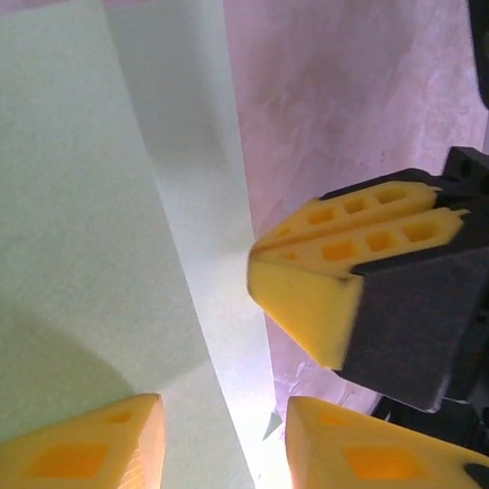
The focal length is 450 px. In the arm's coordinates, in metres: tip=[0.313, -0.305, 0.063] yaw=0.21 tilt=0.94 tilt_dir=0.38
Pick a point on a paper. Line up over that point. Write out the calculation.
Paper: pixel (28, 302)
Spot straight below the gripper: (87, 349)
Gap right in the image: about -0.014 m
Gap up in the image: about 0.019 m
Image right, in the arm's axes = (cos(yaw), sin(yaw)) = (cos(0.21), sin(0.21)) = (0.978, 0.208)
Image up, in the arm's axes = (-sin(yaw), cos(yaw)) = (-0.208, 0.978)
Move = gap right * image right + gap up * image up = -0.014 * (0.978, 0.208) + 0.019 * (-0.208, 0.978) = (-0.018, 0.016) m
New position = tip + move = (0.313, -0.305) + (-0.018, 0.016) = (0.295, -0.289) m
Length of the move = sqrt((-0.018)^2 + 0.016^2) = 0.024 m
Lined up to begin with (within 0.02 m)? 0.024 >= 0.02, so no
